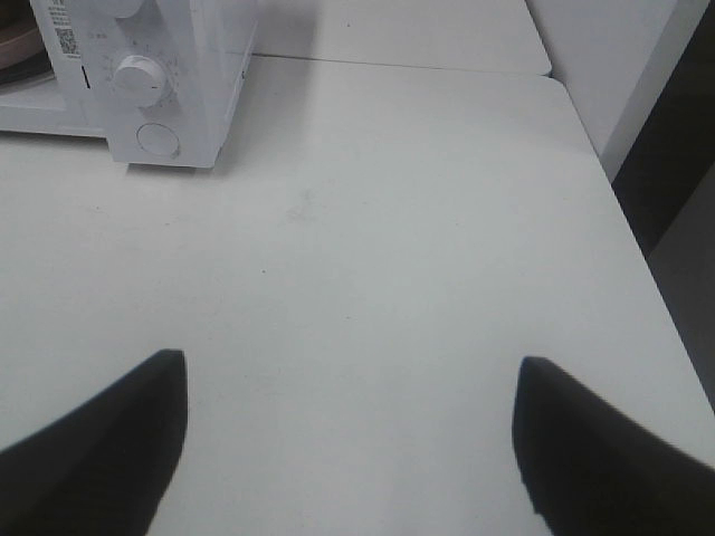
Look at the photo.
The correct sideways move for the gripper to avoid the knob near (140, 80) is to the right.
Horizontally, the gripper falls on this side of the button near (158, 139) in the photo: right
